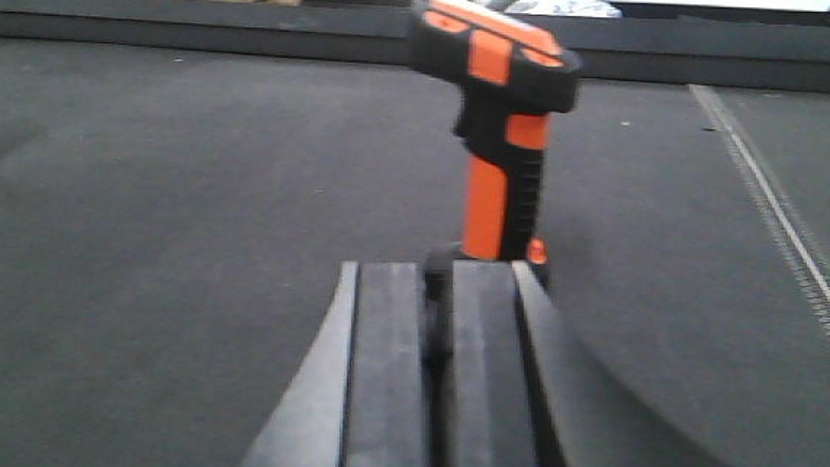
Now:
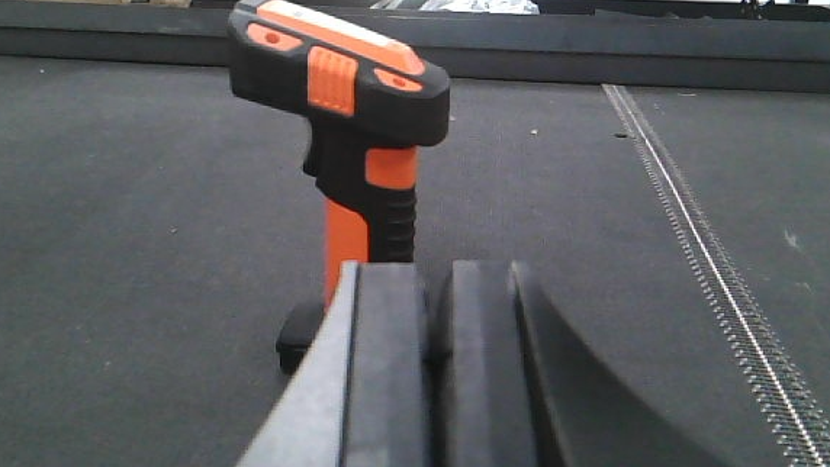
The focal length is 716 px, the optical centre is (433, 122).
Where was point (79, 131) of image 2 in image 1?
[221, 110]
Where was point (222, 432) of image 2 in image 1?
hidden
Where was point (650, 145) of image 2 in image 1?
[736, 138]
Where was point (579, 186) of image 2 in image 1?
[669, 171]
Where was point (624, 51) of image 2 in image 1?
[711, 53]
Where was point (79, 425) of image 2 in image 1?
[274, 324]
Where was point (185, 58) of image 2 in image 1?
[300, 52]
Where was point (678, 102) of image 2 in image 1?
[763, 101]
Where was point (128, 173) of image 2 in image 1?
[270, 145]
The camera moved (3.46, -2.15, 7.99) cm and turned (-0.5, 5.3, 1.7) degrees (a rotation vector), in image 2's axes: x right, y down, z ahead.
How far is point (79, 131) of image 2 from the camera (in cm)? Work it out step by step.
In image 1: (221, 110)
Lens distortion: small
Corrected for the turn = (221, 110) rotated by (0.5, -5.3, -1.7) degrees = (146, 111)
Parallax in x = 146 - 79 = 67 px
Pixels from centre = 146 - 433 = -287 px
Depth = (focal length × move right - pixels from centre × move ahead) / parallax = (716 × 3.46 - (-287) × 7.99) / 67 = (2477.36 - (-2293.13)) / 67 = 4770.49 / 67 = 71.2 cm
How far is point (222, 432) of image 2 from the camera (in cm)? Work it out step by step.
In image 1: hidden, so can't triangulate
Estimated depth ≈ 32.9 cm
